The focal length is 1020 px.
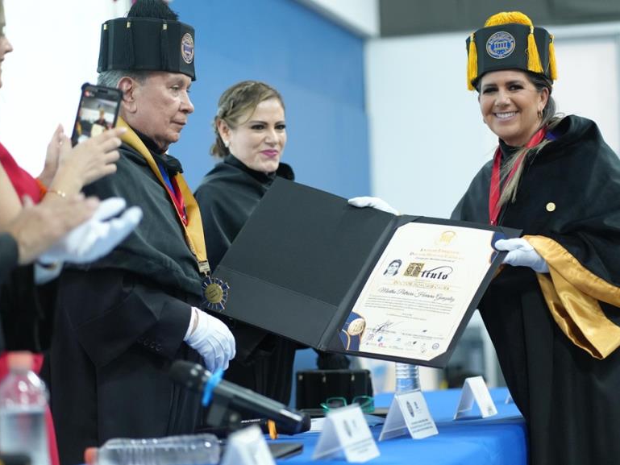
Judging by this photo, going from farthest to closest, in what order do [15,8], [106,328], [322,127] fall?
[322,127] → [15,8] → [106,328]

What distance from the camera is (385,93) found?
356 inches

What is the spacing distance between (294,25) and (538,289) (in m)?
4.65

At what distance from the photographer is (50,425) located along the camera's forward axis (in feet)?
7.74

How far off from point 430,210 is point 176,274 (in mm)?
6051

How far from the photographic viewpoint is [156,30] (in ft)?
10.7

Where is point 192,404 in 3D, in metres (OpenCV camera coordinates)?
(-0.36, 0.53, 3.12)

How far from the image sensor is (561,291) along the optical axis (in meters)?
3.26

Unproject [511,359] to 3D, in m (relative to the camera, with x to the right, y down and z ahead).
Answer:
(0.68, 0.43, 3.41)

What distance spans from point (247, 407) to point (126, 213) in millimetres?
460

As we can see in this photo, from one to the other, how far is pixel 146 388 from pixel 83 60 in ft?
7.94

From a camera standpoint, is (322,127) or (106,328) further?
(322,127)

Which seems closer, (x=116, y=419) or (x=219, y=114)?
(x=116, y=419)

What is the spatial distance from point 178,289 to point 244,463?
51.1 inches

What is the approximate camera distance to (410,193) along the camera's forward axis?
8.93 m

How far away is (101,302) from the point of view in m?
2.89

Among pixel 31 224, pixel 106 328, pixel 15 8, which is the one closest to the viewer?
pixel 31 224

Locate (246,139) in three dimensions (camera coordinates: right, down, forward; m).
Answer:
(-0.28, -0.41, 4.43)

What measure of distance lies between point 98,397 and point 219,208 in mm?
1446

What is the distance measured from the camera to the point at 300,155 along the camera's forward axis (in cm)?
753

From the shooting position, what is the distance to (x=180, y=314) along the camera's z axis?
295 centimetres

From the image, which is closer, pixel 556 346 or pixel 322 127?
pixel 556 346

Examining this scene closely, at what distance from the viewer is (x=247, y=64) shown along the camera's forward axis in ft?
22.2
